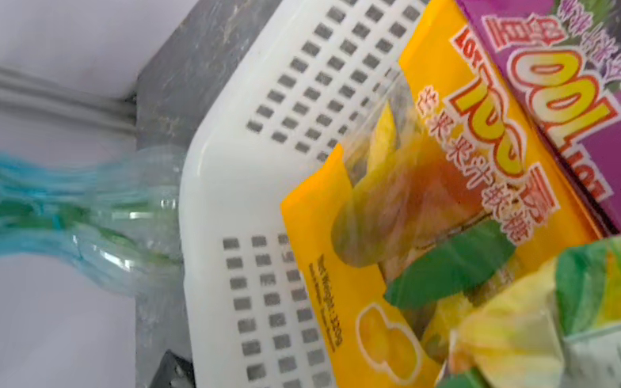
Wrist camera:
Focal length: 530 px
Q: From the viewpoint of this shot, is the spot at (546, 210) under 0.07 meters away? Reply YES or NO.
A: NO
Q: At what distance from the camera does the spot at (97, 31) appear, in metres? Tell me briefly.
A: Relative to the camera, the spot at (97, 31) sits at a depth of 0.641 meters.
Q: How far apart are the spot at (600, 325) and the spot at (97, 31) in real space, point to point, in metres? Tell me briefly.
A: Taking depth into account, the spot at (600, 325) and the spot at (97, 31) are 0.651 meters apart.
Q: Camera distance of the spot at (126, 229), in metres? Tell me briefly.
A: Looking through the camera, the spot at (126, 229) is about 0.436 meters away.
